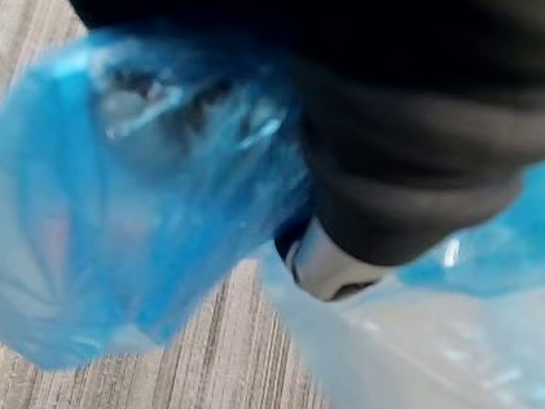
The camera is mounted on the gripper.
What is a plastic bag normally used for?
Holding or carrying things

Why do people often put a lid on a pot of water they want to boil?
The lid traps heat, so the water boils sooner.

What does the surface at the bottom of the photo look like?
Greyish-beige with fine streaks

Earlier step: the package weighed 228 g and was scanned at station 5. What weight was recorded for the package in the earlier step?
228 g

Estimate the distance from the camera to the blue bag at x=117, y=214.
I'd estimate 9.7cm.

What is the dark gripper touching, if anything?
It appears to be touching thin, see-through blue plastic.

